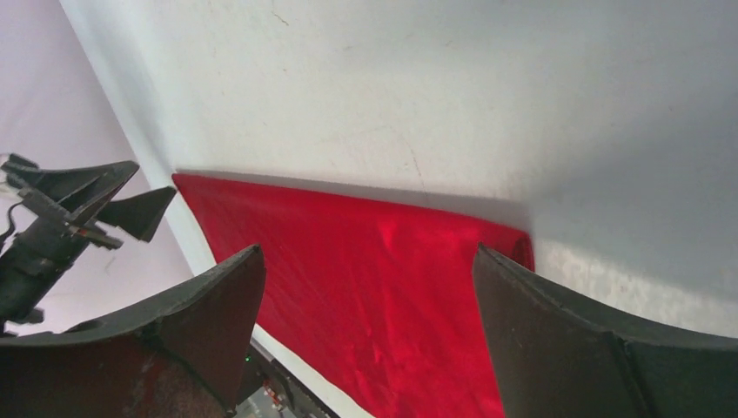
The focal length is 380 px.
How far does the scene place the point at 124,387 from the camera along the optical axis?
6.4cm

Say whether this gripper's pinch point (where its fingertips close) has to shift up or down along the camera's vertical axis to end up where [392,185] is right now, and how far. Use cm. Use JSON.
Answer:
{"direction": "up", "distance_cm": 2.9}

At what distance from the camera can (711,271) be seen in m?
0.107

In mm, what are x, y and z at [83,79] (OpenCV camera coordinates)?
(-500, -224, 643)

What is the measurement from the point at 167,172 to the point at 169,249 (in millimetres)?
338

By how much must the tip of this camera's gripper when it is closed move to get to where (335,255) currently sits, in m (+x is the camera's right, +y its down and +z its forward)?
(-0.025, 0.016, 0.120)

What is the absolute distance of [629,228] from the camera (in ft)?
0.387

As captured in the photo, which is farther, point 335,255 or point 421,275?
point 335,255

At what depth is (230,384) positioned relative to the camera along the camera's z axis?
4.38 inches

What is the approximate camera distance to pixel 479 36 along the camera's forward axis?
12.5cm

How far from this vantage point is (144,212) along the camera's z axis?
1.596ft

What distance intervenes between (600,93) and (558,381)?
0.080 metres

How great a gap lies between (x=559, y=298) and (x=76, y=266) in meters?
0.854

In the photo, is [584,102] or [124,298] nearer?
[584,102]

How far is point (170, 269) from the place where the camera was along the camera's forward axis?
814 mm

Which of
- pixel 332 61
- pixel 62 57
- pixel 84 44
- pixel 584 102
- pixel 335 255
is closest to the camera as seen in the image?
pixel 584 102

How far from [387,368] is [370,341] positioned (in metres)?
0.025

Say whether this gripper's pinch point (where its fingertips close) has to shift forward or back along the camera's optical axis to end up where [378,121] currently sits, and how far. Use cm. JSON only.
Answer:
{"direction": "forward", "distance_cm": 2.9}

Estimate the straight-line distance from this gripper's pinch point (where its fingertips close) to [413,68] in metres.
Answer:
0.075

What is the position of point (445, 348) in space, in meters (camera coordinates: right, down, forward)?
(0.043, 0.083, 0.222)

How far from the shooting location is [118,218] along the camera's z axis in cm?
48.3

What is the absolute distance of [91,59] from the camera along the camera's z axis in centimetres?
56.6

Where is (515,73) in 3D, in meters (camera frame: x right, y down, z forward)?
(0.047, -0.044, 0.122)

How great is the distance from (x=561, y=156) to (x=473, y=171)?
3.6 cm

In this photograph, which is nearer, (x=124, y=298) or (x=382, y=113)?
(x=382, y=113)

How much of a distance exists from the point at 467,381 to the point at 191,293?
183mm

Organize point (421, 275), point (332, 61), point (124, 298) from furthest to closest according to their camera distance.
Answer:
1. point (124, 298)
2. point (421, 275)
3. point (332, 61)
